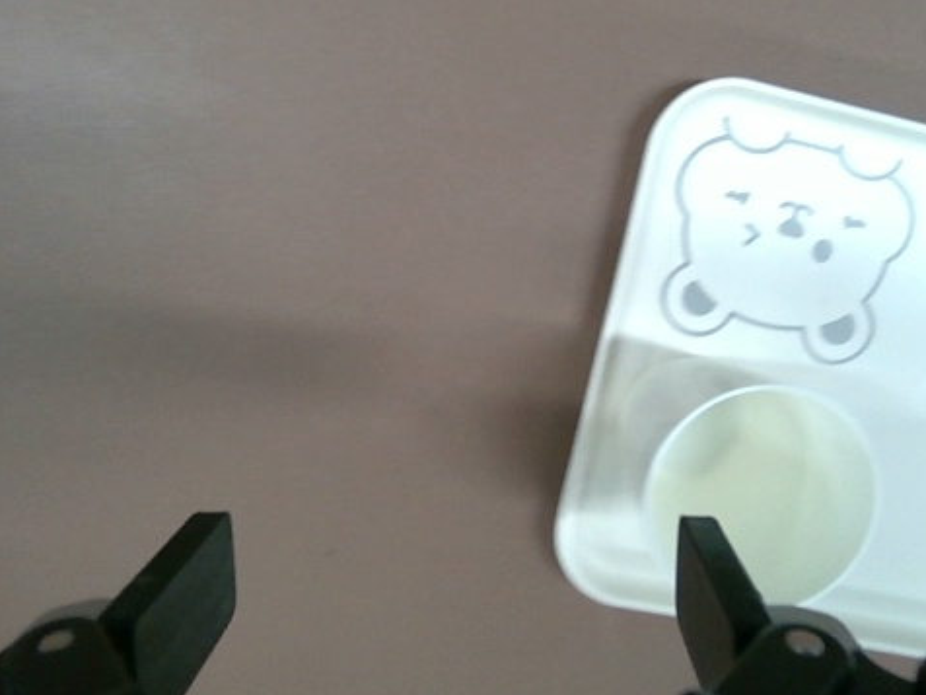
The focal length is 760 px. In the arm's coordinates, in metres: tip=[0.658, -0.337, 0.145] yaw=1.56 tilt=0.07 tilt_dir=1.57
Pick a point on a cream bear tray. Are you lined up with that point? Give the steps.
Cream bear tray: pixel (856, 359)
Spot straight below the gripper: (452, 392)
Gap right in the image ≈ 0.171 m
Gap up in the image ≈ 0.008 m
Image right, in the arm's axes = (cos(yaw), sin(yaw)) = (cos(1.56), sin(1.56)) = (0.011, 1.000)
Image up, in the arm's axes = (-sin(yaw), cos(yaw)) = (-1.000, 0.011)
Move = gap right × image right + gap up × image up = 0.171 × (0.011, 1.000) + 0.008 × (-1.000, 0.011) = (-0.006, 0.171) m
Goal = tip + move = (0.658, -0.337) + (-0.006, 0.171) = (0.652, -0.166) m
Distance to move = √((-0.006)² + 0.171²) = 0.171 m
Lined up (within 0.02 m)? 0.171 ≥ 0.02, so no
